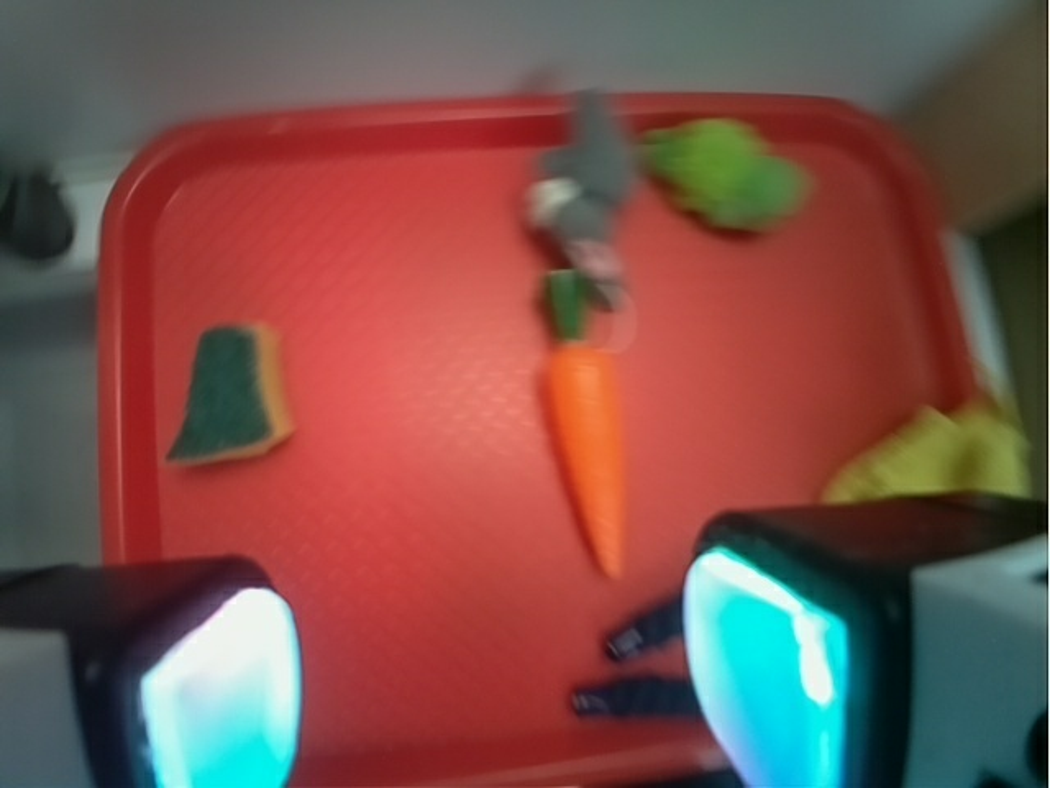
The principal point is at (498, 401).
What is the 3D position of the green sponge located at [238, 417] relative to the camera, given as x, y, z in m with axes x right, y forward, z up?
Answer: -0.099, 0.204, -0.006
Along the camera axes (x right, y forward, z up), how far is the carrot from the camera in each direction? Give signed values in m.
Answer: 0.034, 0.225, 0.010
